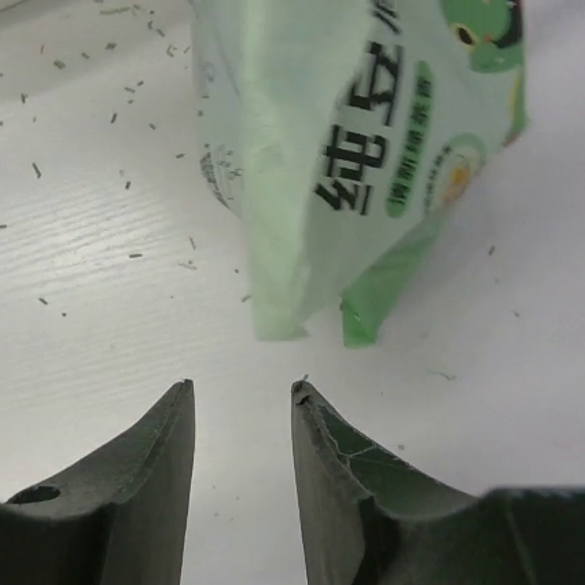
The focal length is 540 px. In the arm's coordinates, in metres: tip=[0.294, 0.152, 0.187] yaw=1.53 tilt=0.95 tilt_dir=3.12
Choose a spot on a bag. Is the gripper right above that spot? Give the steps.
Bag: at (352, 116)
Where the gripper would land: (253, 378)
Gap right in the picture ≈ 0.035 m
Gap up in the picture ≈ 0.090 m
Picture right, in the arm's axes = (cos(yaw), sin(yaw)) = (cos(1.53), sin(1.53)) = (0.041, 0.999)
Picture up, in the arm's axes = (-sin(yaw), cos(yaw)) = (-0.999, 0.041)
Move = gap right * picture right + gap up * picture up = 0.035 * (0.041, 0.999) + 0.090 * (-0.999, 0.041) = (-0.088, 0.039) m
Target = tip + move = (0.294, 0.152) + (-0.088, 0.039) = (0.206, 0.191) m
Length of the move = sqrt((-0.088)^2 + 0.039^2) = 0.096 m
Lined up (within 0.02 m)? 0.096 >= 0.02, so no
